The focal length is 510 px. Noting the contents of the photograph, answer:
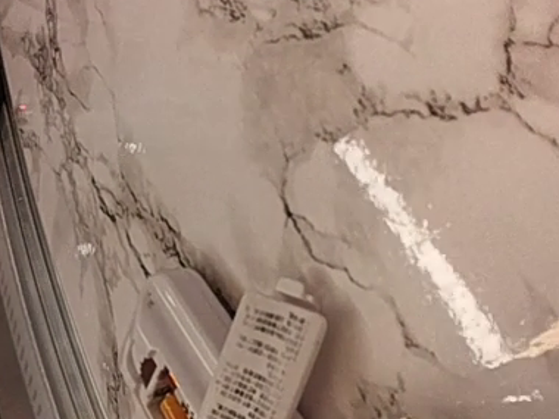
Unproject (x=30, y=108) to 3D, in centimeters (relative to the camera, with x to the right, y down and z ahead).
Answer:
(-15.3, -6.5, 28.4)

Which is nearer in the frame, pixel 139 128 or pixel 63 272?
pixel 139 128

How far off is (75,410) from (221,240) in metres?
0.169

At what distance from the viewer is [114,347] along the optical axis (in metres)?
0.201

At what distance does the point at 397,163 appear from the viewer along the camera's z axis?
101mm

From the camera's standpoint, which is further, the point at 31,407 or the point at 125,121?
the point at 31,407

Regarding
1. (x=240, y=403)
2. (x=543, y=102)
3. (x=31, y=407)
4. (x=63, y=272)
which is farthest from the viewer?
(x=31, y=407)

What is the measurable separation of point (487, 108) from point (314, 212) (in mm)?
48

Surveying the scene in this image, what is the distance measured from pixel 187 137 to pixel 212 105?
0.052 ft

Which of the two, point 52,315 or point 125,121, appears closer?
point 125,121

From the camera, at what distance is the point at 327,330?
0.115 m

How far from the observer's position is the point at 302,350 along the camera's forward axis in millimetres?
106

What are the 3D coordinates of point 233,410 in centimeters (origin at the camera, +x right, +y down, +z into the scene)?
(-1.0, 4.7, 11.1)

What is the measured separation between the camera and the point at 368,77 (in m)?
0.106

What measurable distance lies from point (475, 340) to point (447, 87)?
4.8cm

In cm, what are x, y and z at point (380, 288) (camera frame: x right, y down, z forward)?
(2.1, 1.6, 10.5)

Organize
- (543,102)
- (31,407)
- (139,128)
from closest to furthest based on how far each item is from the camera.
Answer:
(543,102) → (139,128) → (31,407)

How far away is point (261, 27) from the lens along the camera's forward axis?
13.0 centimetres

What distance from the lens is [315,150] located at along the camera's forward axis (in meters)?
0.118

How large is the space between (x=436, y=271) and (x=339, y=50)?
0.053m

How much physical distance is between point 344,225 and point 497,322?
4.0 centimetres

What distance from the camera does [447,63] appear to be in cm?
9.2

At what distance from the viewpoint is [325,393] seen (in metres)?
0.116
